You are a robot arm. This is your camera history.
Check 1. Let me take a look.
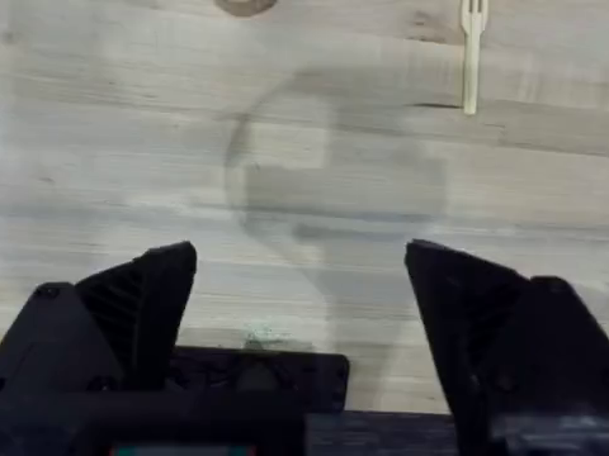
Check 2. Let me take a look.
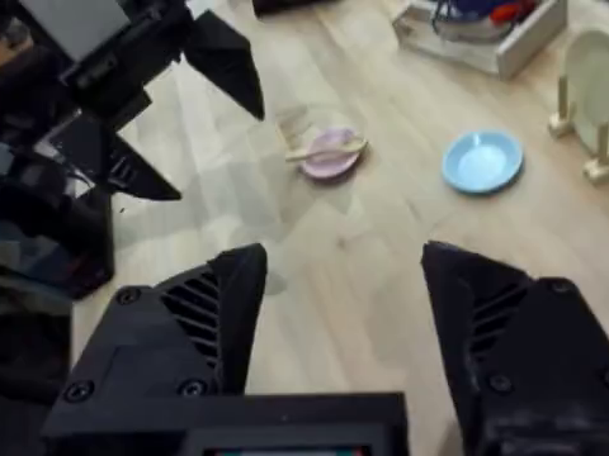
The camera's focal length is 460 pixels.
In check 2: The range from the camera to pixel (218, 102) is 78.3 centimeters.
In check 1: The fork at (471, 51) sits 44.6 centimeters from the camera.
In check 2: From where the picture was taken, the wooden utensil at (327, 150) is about 56.9 centimeters away.
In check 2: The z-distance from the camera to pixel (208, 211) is 63.6 centimeters.
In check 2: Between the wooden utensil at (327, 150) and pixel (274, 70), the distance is 26.3 centimeters.
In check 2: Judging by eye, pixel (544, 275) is 37.7 centimeters from the camera.
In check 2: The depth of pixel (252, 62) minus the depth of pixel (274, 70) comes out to -34.8 centimeters.
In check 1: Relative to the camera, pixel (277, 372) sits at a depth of 50.7 centimeters.
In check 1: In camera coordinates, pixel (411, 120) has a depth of 45.8 centimeters.
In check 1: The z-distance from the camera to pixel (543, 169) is 48.4 centimeters.
